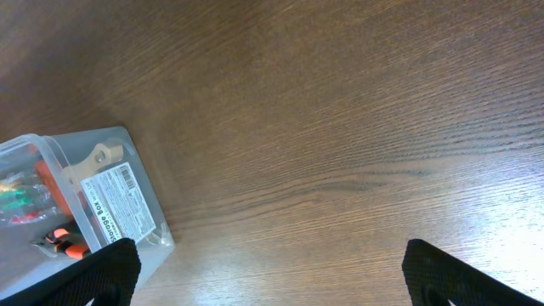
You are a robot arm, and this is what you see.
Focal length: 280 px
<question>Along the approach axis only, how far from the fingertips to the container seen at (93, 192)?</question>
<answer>approximately 0.142m</answer>
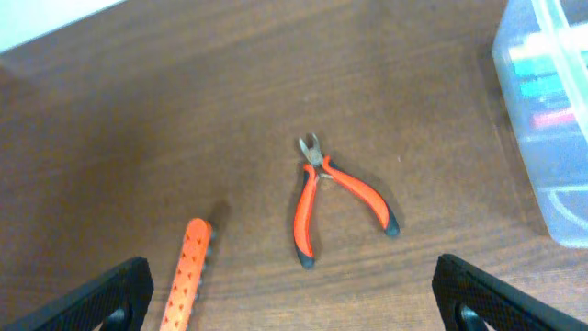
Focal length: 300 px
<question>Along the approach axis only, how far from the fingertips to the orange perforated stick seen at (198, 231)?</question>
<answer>approximately 0.134m</answer>
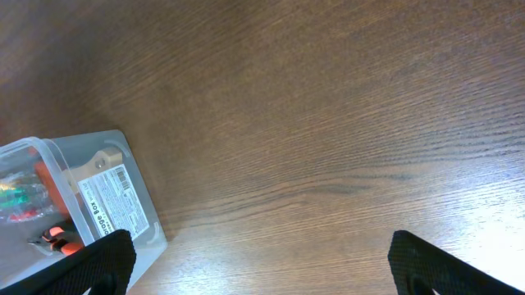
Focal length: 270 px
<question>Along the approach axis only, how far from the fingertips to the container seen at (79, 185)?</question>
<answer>approximately 0.136m</answer>
